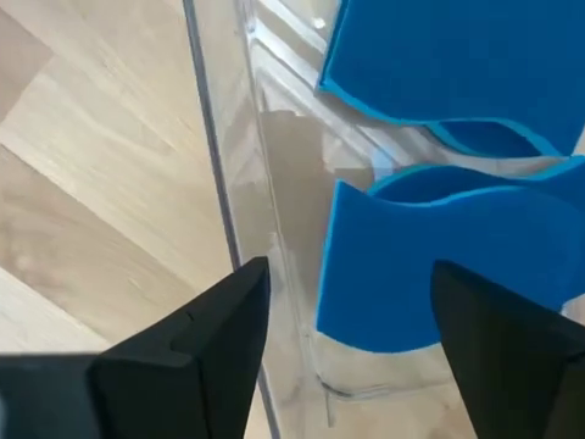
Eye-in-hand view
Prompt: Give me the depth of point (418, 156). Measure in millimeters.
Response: Approximately 185 millimeters

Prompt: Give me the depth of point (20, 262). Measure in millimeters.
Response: Approximately 188 millimeters

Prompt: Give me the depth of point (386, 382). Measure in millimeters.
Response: Approximately 201 millimeters

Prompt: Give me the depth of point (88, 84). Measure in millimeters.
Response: Approximately 179 millimeters

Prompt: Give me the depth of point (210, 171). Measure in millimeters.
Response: Approximately 185 millimeters

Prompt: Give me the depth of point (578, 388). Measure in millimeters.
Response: Approximately 54 millimeters

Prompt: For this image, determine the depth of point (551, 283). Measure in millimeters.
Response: Approximately 171 millimeters

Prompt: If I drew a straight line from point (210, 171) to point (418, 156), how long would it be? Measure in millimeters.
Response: Approximately 98 millimeters

